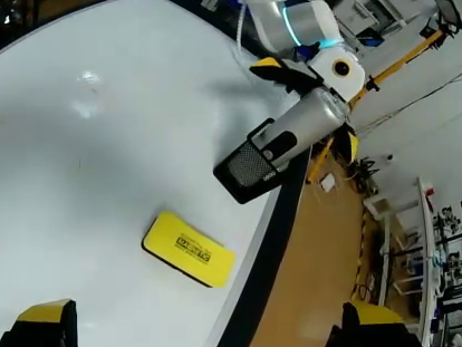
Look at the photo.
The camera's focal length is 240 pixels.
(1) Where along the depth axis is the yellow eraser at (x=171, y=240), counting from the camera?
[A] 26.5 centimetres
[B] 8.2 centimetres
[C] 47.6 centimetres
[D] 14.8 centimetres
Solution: [A] 26.5 centimetres
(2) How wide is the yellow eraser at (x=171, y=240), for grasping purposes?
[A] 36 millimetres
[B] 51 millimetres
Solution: [B] 51 millimetres
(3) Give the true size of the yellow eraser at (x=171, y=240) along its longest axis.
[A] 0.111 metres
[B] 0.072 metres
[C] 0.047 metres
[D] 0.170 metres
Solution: [A] 0.111 metres
